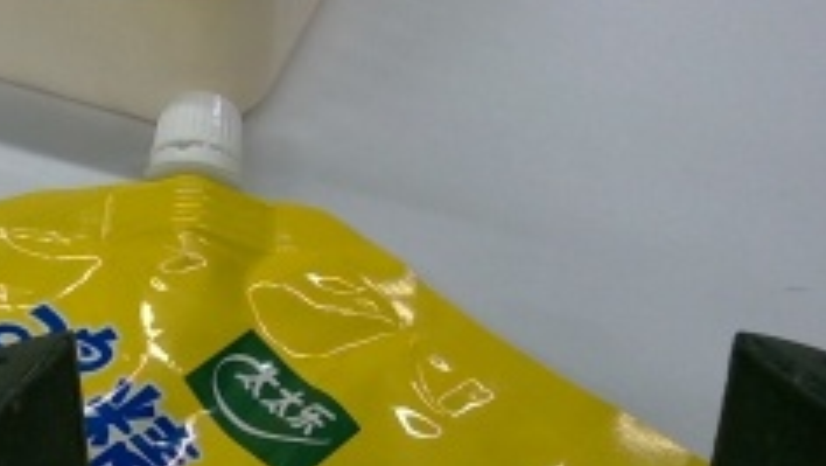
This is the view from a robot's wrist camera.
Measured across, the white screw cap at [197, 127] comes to 1.8 cm.
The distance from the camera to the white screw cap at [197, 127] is 16.7 cm.
